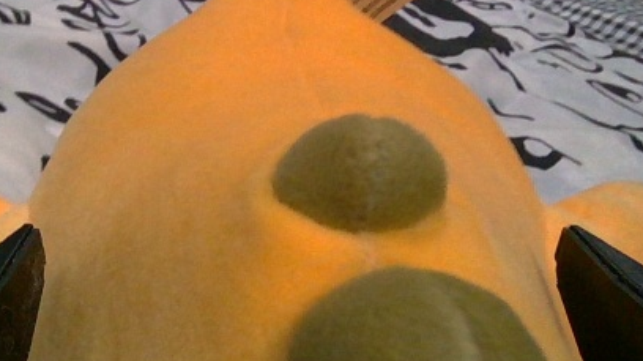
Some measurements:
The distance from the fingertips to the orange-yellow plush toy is 20 millimeters.
